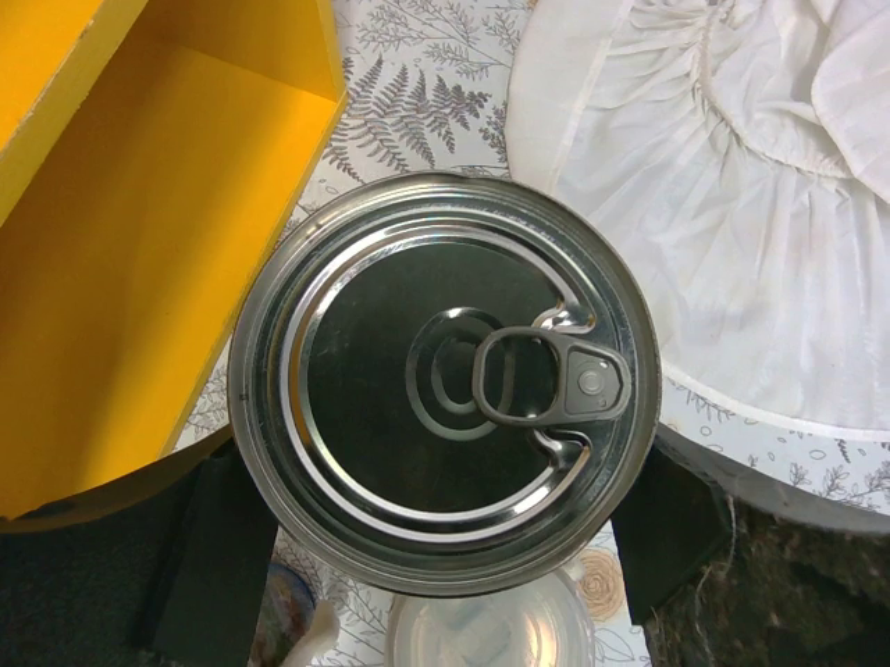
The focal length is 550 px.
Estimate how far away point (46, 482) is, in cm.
29.3
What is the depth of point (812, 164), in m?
0.371
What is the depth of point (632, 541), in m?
0.119
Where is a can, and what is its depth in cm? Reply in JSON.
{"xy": [447, 381], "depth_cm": 10.7}
